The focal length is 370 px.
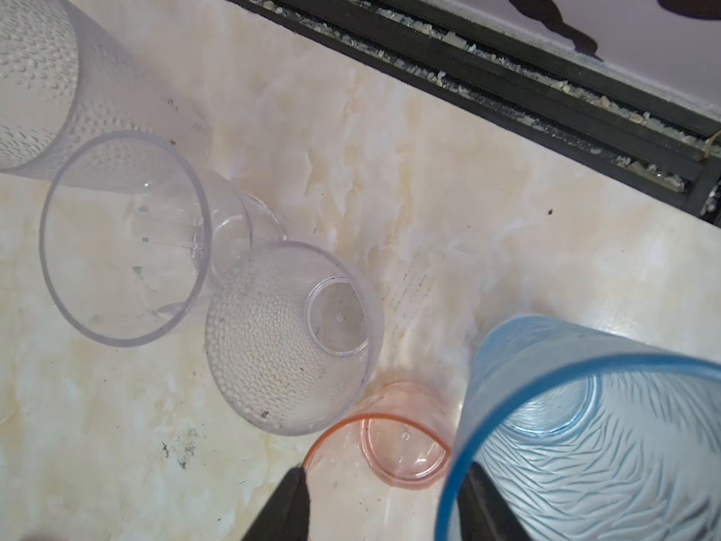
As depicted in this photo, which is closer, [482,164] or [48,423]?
[482,164]

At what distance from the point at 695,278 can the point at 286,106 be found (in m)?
0.248

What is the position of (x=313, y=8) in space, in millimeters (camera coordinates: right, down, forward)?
(-31, -171, 262)

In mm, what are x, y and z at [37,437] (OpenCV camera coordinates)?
(-235, 115, 286)

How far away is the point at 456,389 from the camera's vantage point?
0.688 feet

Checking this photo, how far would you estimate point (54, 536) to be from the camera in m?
0.281

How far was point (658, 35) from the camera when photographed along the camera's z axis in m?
0.192

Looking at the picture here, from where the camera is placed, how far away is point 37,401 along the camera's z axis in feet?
0.941

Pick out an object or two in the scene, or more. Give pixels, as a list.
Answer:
- pink glass (371, 536)

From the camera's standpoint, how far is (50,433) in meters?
0.283

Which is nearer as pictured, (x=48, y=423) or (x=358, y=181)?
(x=358, y=181)

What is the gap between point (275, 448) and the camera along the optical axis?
0.238 m

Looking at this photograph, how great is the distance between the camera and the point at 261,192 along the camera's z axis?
242 millimetres

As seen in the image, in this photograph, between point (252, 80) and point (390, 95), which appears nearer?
point (390, 95)

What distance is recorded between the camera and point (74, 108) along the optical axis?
157 millimetres

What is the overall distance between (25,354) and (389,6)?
1.179ft

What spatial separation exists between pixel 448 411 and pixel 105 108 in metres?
0.218

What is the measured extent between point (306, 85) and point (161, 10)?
120 mm
